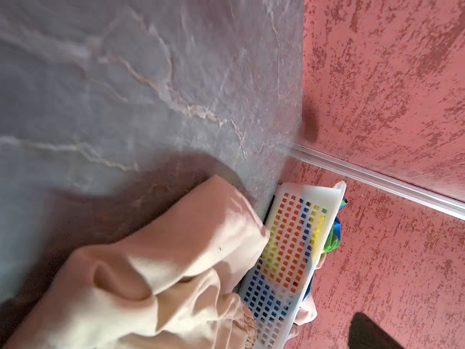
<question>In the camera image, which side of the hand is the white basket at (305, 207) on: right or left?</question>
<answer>right</answer>
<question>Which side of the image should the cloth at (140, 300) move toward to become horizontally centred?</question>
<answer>right</answer>
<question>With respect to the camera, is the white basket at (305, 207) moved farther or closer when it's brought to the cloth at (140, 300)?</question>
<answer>closer</answer>
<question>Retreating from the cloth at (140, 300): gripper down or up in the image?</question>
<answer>down</answer>
